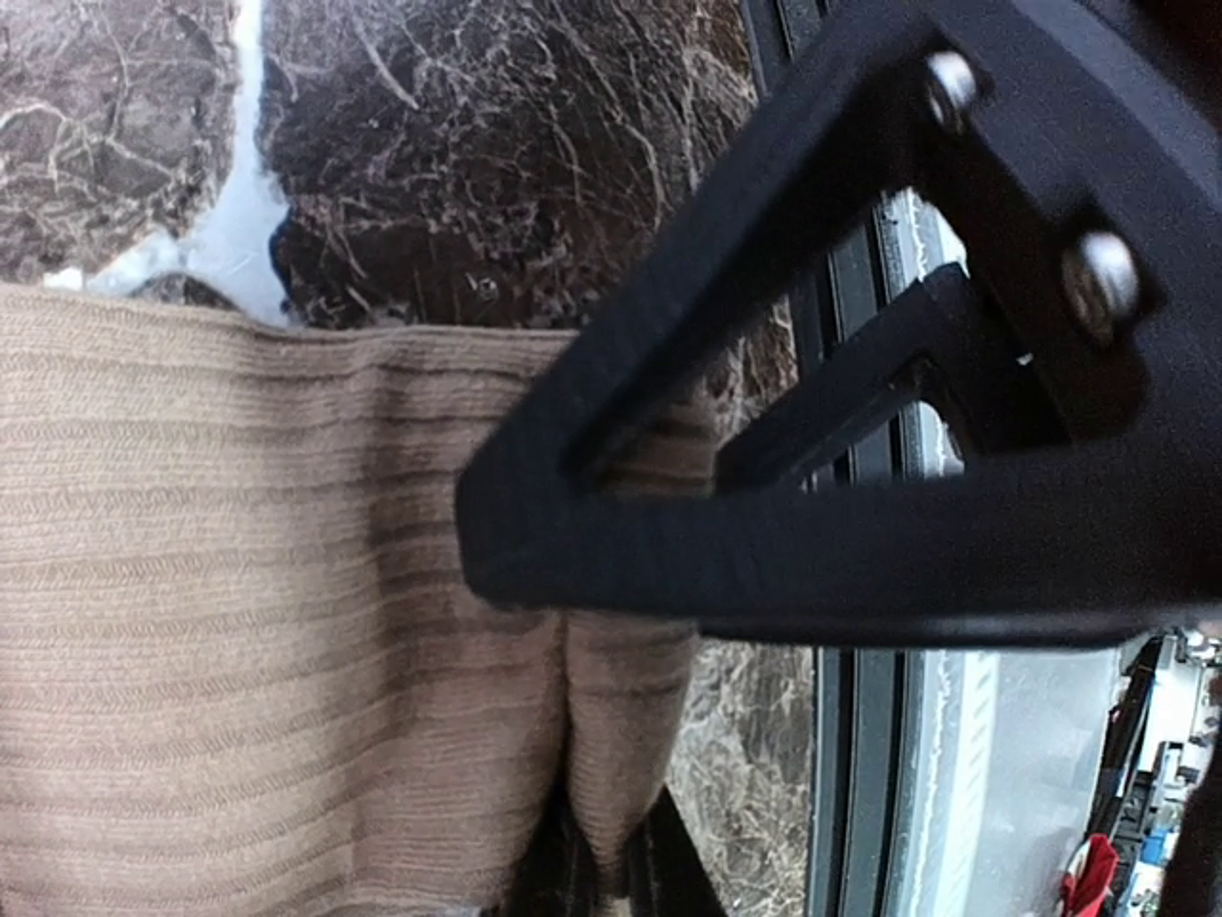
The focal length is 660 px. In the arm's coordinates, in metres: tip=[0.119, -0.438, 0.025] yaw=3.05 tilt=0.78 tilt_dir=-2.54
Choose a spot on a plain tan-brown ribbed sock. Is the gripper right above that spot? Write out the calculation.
Plain tan-brown ribbed sock: at (270, 715)
Spot straight below the gripper: (580, 786)
Offset right in the image ≈ -0.047 m
Offset up in the image ≈ 0.021 m
Image right, in the arm's axes = (cos(yaw), sin(yaw)) = (cos(3.05), sin(3.05)) = (-0.996, 0.091)
Image up, in the arm's axes = (-sin(yaw), cos(yaw)) = (-0.091, -0.996)
Move = offset right * image right + offset up * image up = -0.047 * (-0.996, 0.091) + 0.021 * (-0.091, -0.996) = (0.045, -0.025) m
Goal = tip + move = (0.119, -0.438) + (0.045, -0.025) = (0.164, -0.463) m
Distance to move = sqrt(0.045^2 + (-0.025)^2) = 0.051 m
Lined up (within 0.02 m)? 0.051 >= 0.02, so no
